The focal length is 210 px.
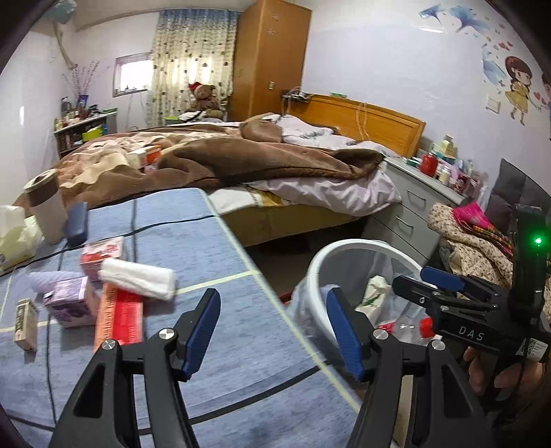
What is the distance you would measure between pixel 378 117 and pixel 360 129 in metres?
0.171

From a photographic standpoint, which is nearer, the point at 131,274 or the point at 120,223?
the point at 131,274

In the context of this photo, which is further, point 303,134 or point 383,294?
point 303,134

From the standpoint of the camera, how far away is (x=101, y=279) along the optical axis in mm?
192

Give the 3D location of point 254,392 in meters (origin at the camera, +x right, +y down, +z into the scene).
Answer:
(-0.017, 0.146, 0.162)

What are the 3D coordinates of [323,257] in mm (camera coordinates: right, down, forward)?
(78, 30, 319)

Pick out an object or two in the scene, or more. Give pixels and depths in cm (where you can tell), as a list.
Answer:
- blue-grey cloth-covered table (214, 262): 29.5 cm
- long red-orange carton (119, 316): 18.2 cm
- small tan box (26, 322)
- white cloth roll (137, 279): 21.2 cm
- lilac box (68, 300)
- red-and-white box (102, 251): 23.2 cm

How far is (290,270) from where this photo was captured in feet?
3.235

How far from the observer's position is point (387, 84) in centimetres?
102.3

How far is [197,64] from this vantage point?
1.758 m

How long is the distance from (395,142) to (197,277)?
4.278 ft

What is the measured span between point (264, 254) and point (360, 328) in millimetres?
966

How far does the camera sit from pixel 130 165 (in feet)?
2.083

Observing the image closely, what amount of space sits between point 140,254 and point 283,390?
273mm

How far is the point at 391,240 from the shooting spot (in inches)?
35.06

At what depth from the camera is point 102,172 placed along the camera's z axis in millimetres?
557

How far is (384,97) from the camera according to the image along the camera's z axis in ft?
3.558

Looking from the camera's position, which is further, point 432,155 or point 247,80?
point 247,80
